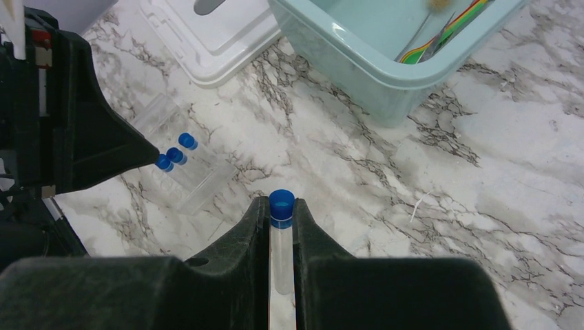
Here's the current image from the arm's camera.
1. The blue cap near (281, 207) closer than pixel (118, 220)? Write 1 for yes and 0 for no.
1
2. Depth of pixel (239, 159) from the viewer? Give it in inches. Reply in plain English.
Looks like 13.9 in.
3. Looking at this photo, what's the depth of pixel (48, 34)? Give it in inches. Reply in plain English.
It's 6.1 in away.
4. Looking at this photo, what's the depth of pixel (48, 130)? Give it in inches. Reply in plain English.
I'd say 6.9 in.
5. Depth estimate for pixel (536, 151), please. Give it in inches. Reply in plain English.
It's about 11.4 in away.
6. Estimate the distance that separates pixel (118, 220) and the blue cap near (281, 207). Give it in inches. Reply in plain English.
approx 12.5 in
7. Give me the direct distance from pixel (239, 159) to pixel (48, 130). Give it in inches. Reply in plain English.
Just about 7.7 in.
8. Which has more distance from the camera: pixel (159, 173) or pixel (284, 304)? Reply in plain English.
Pixel (159, 173) is the more distant one.
